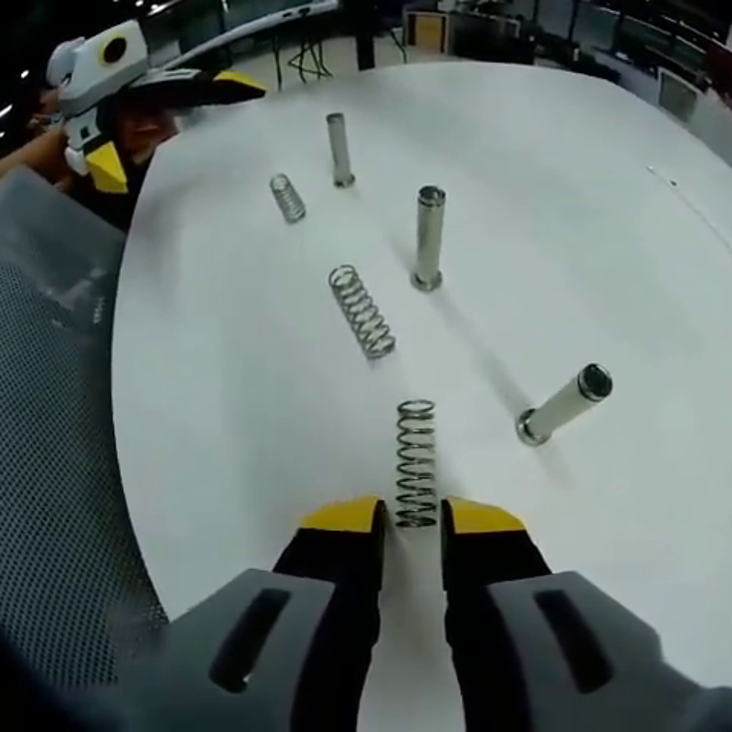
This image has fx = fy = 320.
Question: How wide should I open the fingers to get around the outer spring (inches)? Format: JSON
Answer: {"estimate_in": 0.6}

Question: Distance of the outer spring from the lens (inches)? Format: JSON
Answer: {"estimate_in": 5.1}

